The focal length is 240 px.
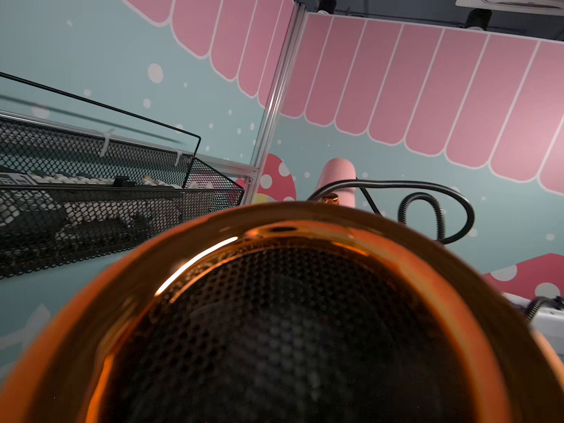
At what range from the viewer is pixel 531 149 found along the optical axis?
54.8cm

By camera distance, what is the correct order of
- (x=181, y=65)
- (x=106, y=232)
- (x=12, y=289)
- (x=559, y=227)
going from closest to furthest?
1. (x=106, y=232)
2. (x=12, y=289)
3. (x=181, y=65)
4. (x=559, y=227)

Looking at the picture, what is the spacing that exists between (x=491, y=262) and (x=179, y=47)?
0.86 m

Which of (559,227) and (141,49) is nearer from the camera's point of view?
(141,49)

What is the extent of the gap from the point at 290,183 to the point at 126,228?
0.55 metres

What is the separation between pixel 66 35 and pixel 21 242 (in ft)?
0.91

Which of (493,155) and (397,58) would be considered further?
(397,58)

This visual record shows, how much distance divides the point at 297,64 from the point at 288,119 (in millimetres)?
165

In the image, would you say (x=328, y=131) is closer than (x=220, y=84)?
No

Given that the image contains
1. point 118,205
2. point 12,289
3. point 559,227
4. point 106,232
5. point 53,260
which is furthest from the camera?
point 559,227

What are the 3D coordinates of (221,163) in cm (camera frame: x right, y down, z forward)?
(-15.7, -12.0, 62.7)

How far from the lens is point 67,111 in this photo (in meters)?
0.34

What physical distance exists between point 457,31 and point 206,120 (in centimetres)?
68.1

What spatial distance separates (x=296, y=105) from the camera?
762mm

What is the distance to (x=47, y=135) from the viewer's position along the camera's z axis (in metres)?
0.30

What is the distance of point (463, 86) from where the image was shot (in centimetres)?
59.0

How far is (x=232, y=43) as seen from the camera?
1.864 feet

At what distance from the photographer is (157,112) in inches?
18.23

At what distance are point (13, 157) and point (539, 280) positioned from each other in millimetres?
1002

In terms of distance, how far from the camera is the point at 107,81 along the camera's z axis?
0.38m

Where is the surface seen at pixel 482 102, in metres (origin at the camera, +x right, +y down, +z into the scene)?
(0.510, -0.259, 0.576)

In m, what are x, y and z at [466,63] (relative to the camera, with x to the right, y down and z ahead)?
(0.476, -0.357, 0.584)

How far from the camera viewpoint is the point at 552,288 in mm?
550
